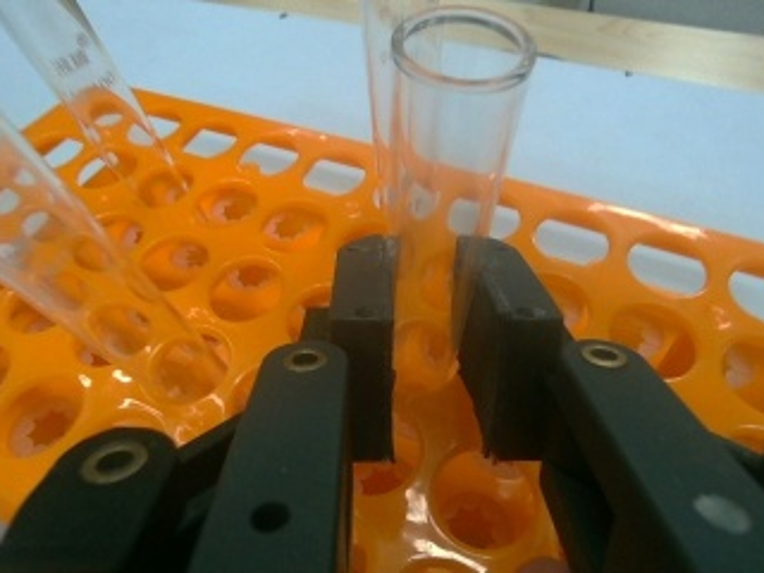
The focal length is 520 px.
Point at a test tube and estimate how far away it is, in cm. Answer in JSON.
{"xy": [46, 27], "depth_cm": 10.2}
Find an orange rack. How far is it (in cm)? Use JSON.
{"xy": [746, 316], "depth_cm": 11.3}
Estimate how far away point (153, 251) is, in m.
0.14
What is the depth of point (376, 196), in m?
0.14
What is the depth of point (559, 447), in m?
0.08
